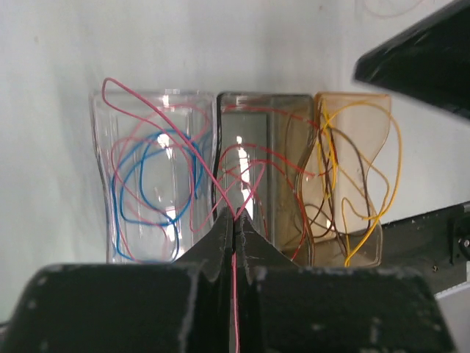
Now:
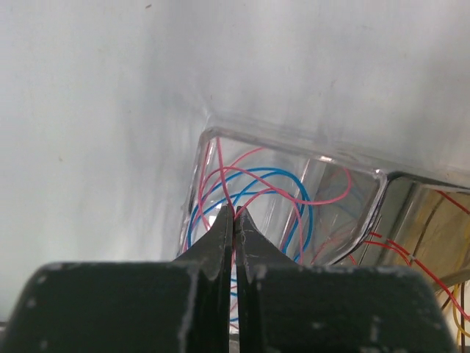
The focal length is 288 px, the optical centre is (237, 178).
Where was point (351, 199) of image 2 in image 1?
[229, 139]
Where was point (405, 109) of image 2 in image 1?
[241, 69]
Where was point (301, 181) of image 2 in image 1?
[188, 135]
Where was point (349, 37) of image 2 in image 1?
[184, 31]
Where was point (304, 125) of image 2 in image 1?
[176, 96]
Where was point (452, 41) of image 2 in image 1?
[252, 20]
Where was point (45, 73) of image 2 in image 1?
out of view
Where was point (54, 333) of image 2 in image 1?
on the gripper
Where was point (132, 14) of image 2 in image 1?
[24, 47]
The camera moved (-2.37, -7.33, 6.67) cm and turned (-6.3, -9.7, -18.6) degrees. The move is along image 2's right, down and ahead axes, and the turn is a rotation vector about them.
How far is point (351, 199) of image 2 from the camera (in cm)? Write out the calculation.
In image 1: (229, 139)
Lens distortion: small
Corrected for the turn = (229, 139) rotated by (6.3, 9.7, 18.6) degrees = (296, 113)
Parallax in y = 113 − 199 = -86 px
Pixels from centre = 113 − 178 = -65 px
Depth = (focal length × move down − pixels from centre × move ahead) / parallax = (288 × (-7.33) − (-65) × 6.67) / (-86) = (-2111.04 − (-433.55)) / (-86) = -1677.49 / (-86) = 19.5 cm
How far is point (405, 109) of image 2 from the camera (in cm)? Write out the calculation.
In image 1: (241, 69)
Lens distortion: small
Corrected for the turn = (241, 69) rotated by (6.3, 9.7, 18.6) degrees = (334, 44)
Parallax in x = 334 − 405 = -71 px
Pixels from centre = 334 − 237 = 97 px
Depth = (focal length × move right − pixels from centre × move ahead) / parallax = (288 × (-2.37) − 97 × 6.67) / (-71) = (-682.56 − 646.99) / (-71) = -1329.55 / (-71) = 18.7 cm
